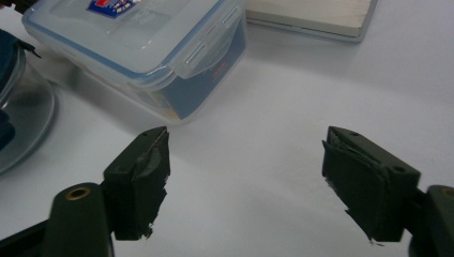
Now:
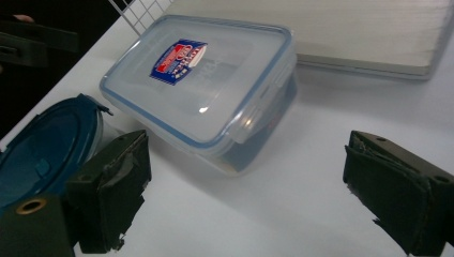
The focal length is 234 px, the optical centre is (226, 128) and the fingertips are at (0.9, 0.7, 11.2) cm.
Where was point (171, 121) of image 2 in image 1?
[108, 54]
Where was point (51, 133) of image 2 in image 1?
out of view
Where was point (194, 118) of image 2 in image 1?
[133, 51]
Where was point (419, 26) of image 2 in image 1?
out of view
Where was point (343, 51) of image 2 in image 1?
[290, 11]
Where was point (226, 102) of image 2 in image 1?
[170, 36]
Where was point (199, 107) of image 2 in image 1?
[140, 41]
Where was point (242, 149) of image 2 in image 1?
[185, 92]
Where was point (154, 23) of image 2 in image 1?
out of view
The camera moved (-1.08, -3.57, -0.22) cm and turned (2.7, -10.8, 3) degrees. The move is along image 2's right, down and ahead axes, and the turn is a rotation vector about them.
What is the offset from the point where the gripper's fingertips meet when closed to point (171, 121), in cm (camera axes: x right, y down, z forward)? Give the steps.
In image 1: (108, 54)
Lens distortion: small
With the camera's turn undone = (108, 54) rotated by (-2.7, 10.8, -3) degrees = (157, 75)
Shift in y = 75 − 121 = -46 px
Pixels from centre = 75 − 128 = -53 px
Depth = (focal length × move down − pixels from centre × move ahead) / shift = (234 × (-3.57) − (-53) × (-0.22)) / (-46) = (-835.38 − 11.66) / (-46) = -847.04 / (-46) = 18.4 cm
Right of the camera = (x − centre x) × depth / focal length = (171 − 226) × 18.4 / 234 = -4.3 cm
Down from the camera = (y − centre y) × depth / focal length = (121 − 128) × 18.4 / 234 = -0.6 cm
From the fingertips = (right, down, depth) − fingertips = (-4.3, -0.6, 18.4) − (0.9, 0.7, 11.2) = (-5.2, -1.3, 7.2) cm
Between the fingers? no
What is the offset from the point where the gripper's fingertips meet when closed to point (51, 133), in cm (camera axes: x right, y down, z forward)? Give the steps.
In image 1: out of view, so can't triangulate
Depth by eye ≈ 24.7 cm
Right of the camera ≈ -18.7 cm
Down from the camera ≈ 0.5 cm
From the fingertips = (right, down, depth) − fingertips = (-18.7, 0.5, 24.7) − (0.9, 0.7, 11.2) = (-19.6, -0.2, 13.5) cm
Between the fingers? no
